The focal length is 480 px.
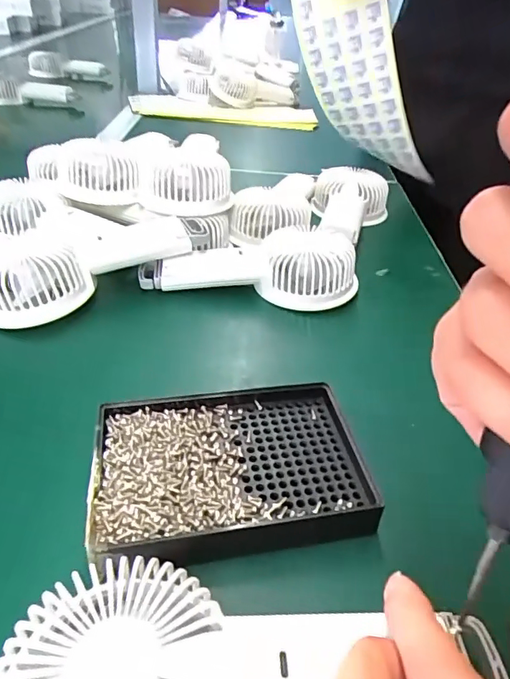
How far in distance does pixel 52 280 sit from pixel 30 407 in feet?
0.300

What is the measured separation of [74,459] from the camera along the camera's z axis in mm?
333

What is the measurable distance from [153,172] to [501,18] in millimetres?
450

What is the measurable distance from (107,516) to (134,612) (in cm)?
5.8

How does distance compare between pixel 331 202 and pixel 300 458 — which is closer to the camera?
pixel 300 458

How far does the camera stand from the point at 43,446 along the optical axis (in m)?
0.331

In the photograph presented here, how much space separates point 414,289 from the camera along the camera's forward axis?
441 mm

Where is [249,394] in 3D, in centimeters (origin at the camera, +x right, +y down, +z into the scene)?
(-0.4, 3.3, 29.2)

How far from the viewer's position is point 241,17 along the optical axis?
2.212m

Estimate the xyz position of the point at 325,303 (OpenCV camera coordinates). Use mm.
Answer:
(58, -30, 399)

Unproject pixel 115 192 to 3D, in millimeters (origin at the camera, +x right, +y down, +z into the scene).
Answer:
(-130, -138, 454)

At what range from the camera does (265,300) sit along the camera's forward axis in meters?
0.410

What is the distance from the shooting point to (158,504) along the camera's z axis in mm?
229

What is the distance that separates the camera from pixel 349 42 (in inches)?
22.57

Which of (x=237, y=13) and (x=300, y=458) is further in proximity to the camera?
(x=237, y=13)

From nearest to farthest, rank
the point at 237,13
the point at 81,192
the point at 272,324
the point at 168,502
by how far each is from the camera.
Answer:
the point at 168,502 < the point at 272,324 < the point at 81,192 < the point at 237,13

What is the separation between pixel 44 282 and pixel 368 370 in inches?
9.64

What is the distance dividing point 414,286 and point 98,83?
3.153 ft

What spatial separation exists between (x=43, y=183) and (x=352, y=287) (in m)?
0.313

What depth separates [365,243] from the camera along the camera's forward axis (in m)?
0.494

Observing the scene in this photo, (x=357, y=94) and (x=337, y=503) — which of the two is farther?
(x=357, y=94)

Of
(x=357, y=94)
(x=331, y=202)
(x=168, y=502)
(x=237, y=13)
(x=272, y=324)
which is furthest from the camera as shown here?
(x=237, y=13)

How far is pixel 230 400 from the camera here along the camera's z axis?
29.2cm
